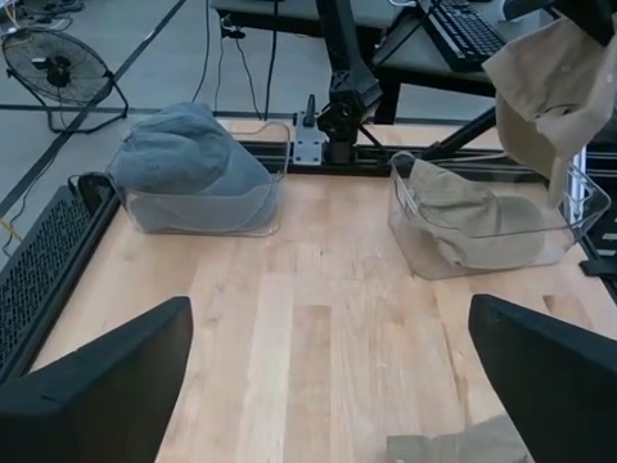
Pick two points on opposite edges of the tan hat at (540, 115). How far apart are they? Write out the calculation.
True size ≈ 13.2 cm
Edge pixels: (498, 125), (613, 99)
Size in pixels = √((613 − 498)² + (125 − 99)²) = 118 px
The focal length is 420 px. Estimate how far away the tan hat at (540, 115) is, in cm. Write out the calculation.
Distance from the camera = focal length × true size / size in pixels = 420 × 13.2 / 118 = 47.0 cm
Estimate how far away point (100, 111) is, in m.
2.655
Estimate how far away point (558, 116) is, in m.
0.460
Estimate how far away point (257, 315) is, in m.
0.536
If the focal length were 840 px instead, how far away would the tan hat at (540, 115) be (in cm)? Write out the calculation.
Distance from the camera = focal length × true size / size in pixels = 840 × 13.2 / 118 = 94.0 cm
